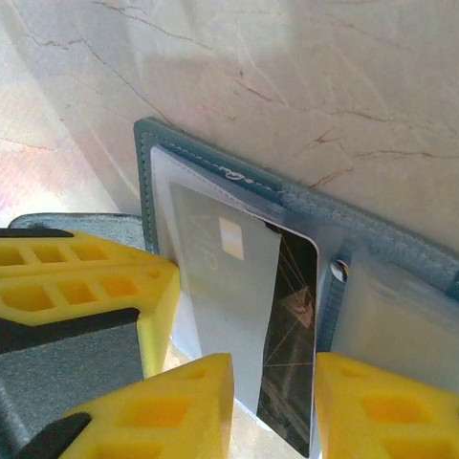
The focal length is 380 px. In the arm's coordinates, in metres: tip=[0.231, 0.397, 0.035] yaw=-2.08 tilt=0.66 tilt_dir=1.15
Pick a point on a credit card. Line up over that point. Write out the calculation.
Credit card: pixel (286, 335)
Going straight down, the gripper lands at: (301, 342)
Error right in the picture ~ -0.005 m
Error up in the picture ~ -0.001 m
Picture right, in the arm's axes = (cos(yaw), sin(yaw)) = (cos(-2.08), sin(-2.08)) = (-0.487, -0.873)
Picture up, in the arm's axes = (-sin(yaw), cos(yaw)) = (0.873, -0.487)
Move = error right * picture right + error up * picture up = -0.005 * (-0.487, -0.873) + (-0.001) * (0.873, -0.487) = (0.002, 0.005) m
Goal = tip + move = (0.231, 0.397) + (0.002, 0.005) = (0.233, 0.402) m
Distance to move = sqrt(0.002**2 + 0.005**2) = 0.005 m
Already lined up (within 0.02 m)? 0.005 < 0.02, so yes
